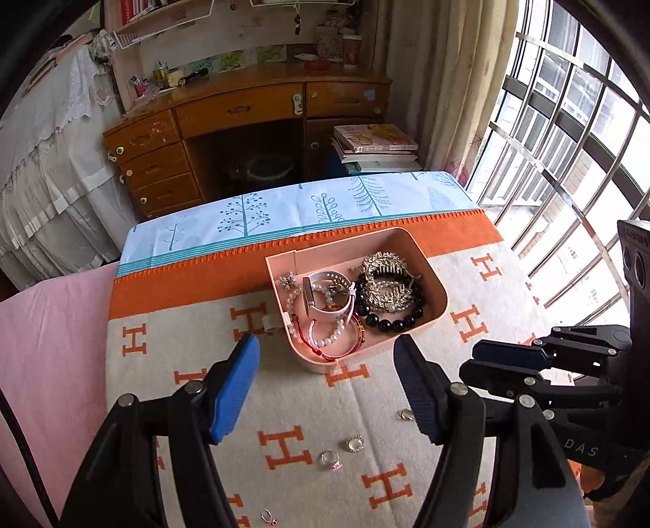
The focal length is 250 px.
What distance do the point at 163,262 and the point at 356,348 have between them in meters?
0.30

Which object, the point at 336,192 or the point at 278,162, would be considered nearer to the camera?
the point at 336,192

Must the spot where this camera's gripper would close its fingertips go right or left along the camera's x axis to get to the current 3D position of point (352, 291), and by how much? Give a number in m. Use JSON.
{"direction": "right", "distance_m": 0.032}

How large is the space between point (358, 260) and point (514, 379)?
24.8 centimetres

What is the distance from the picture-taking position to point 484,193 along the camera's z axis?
30.01 inches

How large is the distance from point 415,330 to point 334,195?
0.866 feet

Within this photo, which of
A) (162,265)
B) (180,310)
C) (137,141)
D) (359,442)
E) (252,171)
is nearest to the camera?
(359,442)

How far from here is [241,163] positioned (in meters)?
1.18

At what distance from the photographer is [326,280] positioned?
1.001 feet

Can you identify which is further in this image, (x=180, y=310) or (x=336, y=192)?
(x=336, y=192)

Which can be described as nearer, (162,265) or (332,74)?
(162,265)

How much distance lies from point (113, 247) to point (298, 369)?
1294mm

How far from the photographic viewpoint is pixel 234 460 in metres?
0.19

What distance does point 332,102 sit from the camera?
2.594ft

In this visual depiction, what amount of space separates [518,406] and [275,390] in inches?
9.06

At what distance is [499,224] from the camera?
73.3cm

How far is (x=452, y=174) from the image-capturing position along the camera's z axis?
63.1 centimetres

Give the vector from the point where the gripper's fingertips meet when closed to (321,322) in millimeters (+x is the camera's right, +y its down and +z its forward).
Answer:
(-2, 18, 148)

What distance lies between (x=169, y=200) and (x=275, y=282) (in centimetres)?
102.2

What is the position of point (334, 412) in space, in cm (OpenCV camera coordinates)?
(1.2, 14.0, 22.9)

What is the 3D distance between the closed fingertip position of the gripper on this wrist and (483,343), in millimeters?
112

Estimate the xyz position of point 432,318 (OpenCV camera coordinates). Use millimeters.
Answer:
(128, 51, 272)

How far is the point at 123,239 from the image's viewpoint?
0.94 meters

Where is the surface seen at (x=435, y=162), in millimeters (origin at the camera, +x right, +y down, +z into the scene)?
(353, -356, 674)

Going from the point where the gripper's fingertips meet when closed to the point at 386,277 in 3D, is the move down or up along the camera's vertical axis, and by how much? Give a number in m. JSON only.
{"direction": "up", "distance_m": 0.032}

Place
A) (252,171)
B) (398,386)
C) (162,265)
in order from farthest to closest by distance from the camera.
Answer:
(252,171) → (162,265) → (398,386)

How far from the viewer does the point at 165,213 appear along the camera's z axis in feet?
3.39
